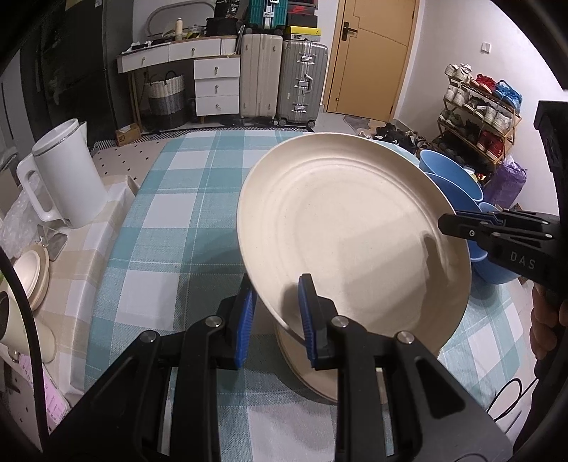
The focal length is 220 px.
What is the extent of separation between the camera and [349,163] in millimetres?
195

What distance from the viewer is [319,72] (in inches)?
62.86

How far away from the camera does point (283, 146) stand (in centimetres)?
16.8

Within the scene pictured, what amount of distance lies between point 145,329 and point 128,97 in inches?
92.34

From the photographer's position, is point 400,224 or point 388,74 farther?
point 388,74

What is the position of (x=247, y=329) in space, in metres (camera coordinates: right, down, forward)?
(-0.013, 0.044, 0.082)

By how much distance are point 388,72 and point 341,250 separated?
121.86 inches

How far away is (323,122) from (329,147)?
2377 millimetres

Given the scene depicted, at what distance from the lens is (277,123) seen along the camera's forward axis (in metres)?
1.988

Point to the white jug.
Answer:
(67,174)

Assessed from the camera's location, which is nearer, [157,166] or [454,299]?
[454,299]

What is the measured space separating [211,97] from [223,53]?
428mm

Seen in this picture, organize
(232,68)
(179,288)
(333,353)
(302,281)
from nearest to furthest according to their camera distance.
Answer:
1. (333,353)
2. (302,281)
3. (179,288)
4. (232,68)

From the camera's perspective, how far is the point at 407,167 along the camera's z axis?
0.633 ft

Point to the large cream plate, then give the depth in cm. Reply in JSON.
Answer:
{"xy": [340, 231], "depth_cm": 16.5}

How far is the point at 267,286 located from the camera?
123 mm

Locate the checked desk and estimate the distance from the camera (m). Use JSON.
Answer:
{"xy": [184, 199], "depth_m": 0.369}

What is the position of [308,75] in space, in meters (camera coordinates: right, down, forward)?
(0.273, -1.326, 1.619)

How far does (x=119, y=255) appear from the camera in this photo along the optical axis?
0.269m

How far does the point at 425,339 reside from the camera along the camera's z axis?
11.4cm
